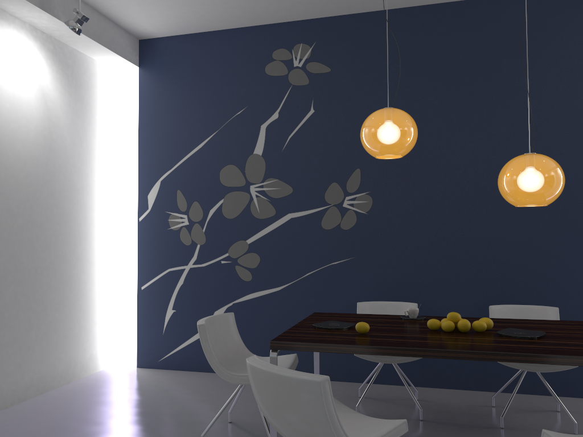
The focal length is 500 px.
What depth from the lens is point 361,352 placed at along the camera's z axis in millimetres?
2634

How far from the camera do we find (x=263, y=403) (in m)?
2.17

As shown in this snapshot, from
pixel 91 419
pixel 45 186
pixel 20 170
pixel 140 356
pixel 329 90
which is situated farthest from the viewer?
pixel 140 356

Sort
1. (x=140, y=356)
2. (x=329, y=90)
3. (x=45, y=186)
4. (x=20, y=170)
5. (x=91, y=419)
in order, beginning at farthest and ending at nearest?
(x=140, y=356) → (x=329, y=90) → (x=45, y=186) → (x=20, y=170) → (x=91, y=419)

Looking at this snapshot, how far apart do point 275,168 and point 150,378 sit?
7.82 ft

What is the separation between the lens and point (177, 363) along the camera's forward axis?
518 centimetres

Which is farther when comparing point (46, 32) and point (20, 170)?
point (46, 32)

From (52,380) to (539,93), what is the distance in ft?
16.4

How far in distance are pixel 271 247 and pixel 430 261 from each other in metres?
1.51

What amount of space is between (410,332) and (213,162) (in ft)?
9.54

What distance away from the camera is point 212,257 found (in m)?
5.12

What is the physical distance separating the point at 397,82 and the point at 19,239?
141 inches

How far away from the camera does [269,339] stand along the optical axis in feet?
16.2

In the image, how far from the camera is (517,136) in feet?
14.5

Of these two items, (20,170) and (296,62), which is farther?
(296,62)

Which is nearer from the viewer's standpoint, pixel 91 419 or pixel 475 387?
pixel 91 419

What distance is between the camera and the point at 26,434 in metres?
3.49

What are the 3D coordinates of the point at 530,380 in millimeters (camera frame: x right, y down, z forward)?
(2048, 1390, 4318)

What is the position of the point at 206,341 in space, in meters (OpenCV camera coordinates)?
(-0.55, 0.79, 3.25)

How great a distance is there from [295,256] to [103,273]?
2047mm

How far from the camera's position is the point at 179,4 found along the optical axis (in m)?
4.63

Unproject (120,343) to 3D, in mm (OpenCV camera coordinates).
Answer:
(-1874, 1379, 5548)

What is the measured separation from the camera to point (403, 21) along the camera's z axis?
4.71 m
